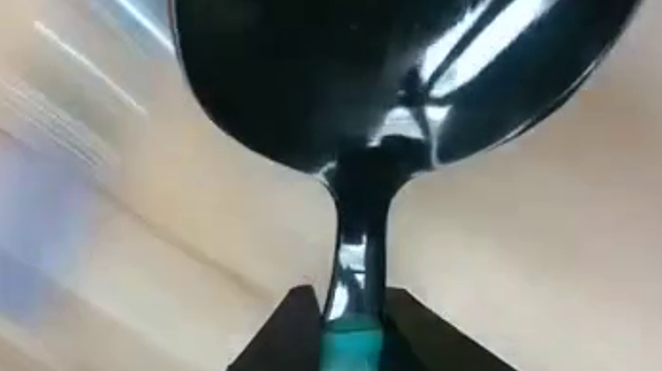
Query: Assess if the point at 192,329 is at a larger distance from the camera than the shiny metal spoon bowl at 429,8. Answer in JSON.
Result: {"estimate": true}
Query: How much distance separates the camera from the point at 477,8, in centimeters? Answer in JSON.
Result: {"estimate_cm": 8.9}
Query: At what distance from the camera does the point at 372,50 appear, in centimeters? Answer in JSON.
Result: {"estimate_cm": 8.9}
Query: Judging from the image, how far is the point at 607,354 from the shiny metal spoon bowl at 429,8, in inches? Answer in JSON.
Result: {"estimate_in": 3.7}
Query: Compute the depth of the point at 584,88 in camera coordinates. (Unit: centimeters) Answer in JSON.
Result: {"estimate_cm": 11.6}
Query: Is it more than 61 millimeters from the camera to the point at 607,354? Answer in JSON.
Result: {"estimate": true}
